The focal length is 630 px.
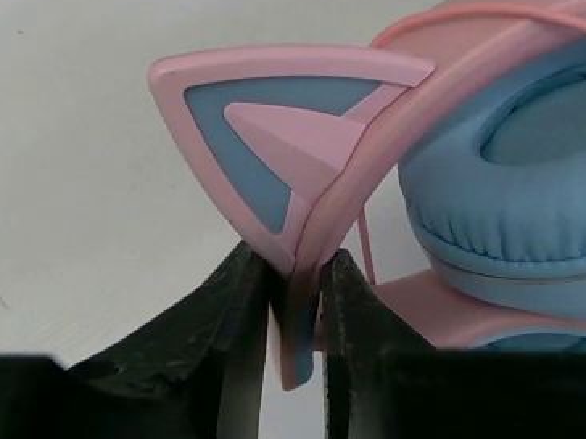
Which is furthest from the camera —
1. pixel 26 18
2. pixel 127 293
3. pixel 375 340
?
pixel 26 18

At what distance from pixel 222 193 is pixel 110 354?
4.7 centimetres

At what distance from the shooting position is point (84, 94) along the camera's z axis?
19.16 inches

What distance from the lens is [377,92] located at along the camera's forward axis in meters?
0.120

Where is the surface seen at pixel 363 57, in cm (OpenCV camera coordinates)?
(1.3, -3.0, 11.6)

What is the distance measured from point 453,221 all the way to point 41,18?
0.460 m

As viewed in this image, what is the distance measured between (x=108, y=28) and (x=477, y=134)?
428 millimetres

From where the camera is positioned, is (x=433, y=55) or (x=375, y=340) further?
(x=433, y=55)

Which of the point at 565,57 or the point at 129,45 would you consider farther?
the point at 129,45

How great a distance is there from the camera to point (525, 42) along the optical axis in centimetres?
11.7

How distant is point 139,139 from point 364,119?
385 mm

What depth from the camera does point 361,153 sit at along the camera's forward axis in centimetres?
12.3

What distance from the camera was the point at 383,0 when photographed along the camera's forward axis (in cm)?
54.2

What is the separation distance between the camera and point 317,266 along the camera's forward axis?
134 mm

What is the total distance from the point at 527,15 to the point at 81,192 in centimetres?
40.2

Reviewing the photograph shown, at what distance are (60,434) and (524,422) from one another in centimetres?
2.8

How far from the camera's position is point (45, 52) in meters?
0.493

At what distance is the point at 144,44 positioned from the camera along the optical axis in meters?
0.504

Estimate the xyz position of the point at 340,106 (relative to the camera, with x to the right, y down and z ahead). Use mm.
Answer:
(9, -22, 120)

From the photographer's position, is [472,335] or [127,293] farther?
[127,293]

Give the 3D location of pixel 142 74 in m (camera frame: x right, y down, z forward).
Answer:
(-0.118, -0.114, 0.496)

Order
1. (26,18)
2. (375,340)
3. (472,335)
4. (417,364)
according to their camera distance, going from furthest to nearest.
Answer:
1. (26,18)
2. (472,335)
3. (375,340)
4. (417,364)

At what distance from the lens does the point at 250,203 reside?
0.410 feet
